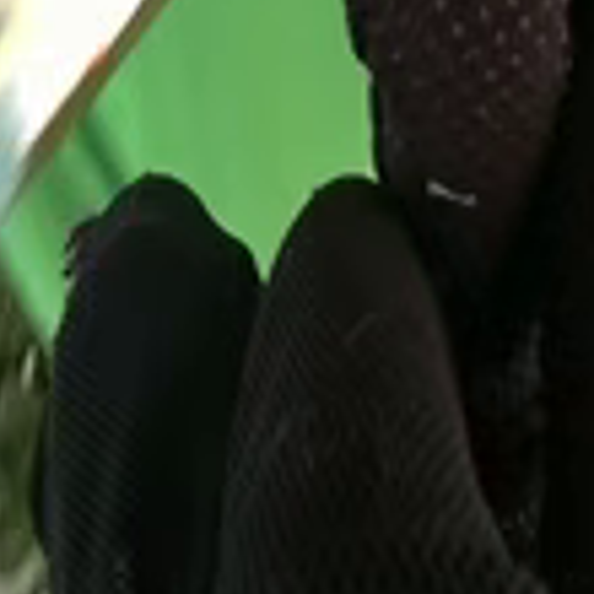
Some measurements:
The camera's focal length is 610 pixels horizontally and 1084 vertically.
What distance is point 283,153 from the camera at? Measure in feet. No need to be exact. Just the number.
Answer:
4
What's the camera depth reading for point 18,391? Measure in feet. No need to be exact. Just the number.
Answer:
10
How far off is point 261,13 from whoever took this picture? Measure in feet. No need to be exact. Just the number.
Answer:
4
